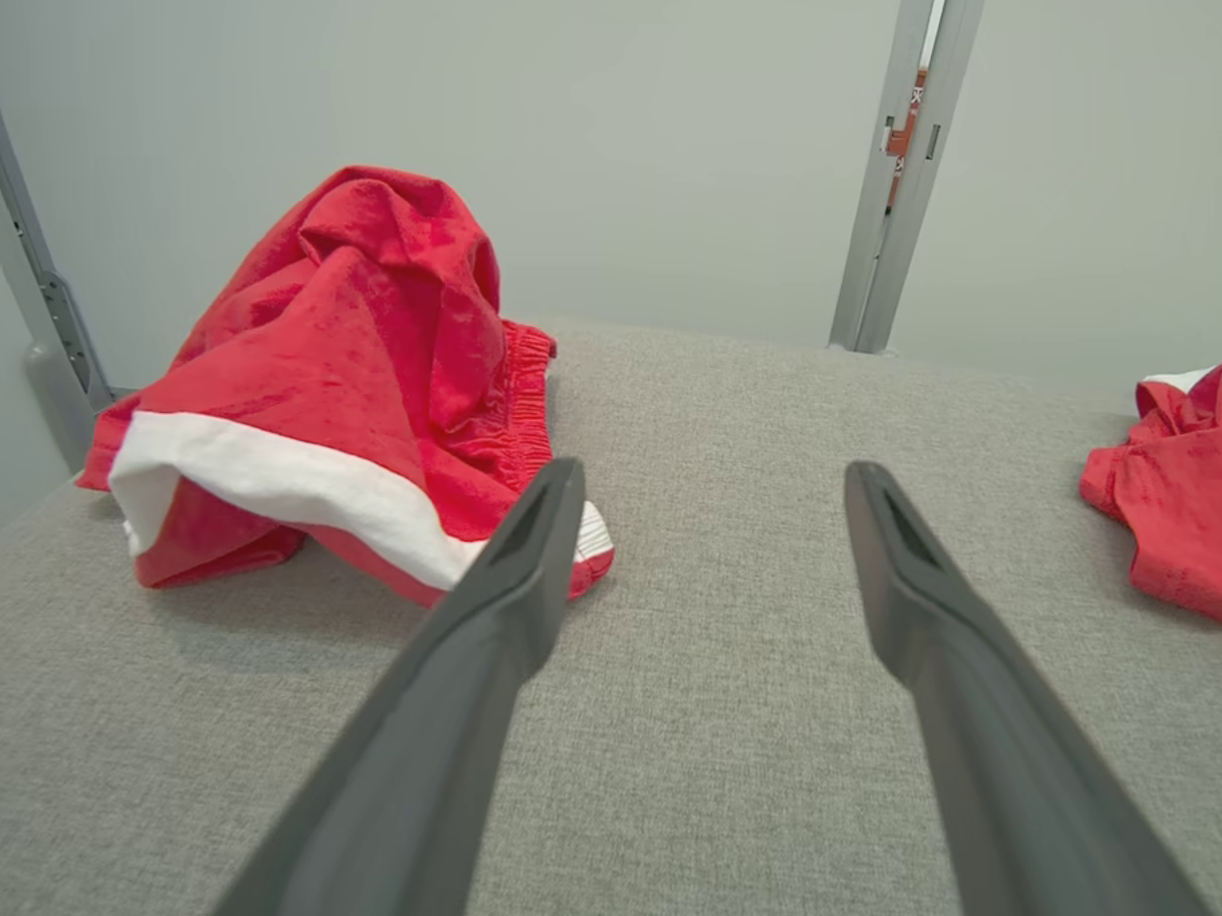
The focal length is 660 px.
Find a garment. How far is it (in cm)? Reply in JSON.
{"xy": [340, 417], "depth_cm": 19.7}
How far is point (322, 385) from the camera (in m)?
0.197
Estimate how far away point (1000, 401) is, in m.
0.431
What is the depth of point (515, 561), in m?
0.082
